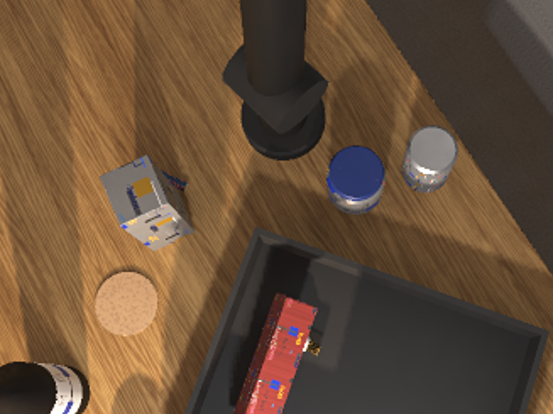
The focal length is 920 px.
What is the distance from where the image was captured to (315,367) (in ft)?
4.132

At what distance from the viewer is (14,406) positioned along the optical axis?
105.1 cm

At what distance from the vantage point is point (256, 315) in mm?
1278

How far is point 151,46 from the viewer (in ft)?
4.489

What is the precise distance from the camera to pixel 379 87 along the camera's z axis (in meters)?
1.332

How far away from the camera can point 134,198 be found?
3.648 feet

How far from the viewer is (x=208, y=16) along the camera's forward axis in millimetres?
1371

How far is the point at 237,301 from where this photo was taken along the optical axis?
1248 millimetres

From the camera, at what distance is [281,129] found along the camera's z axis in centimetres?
114.7
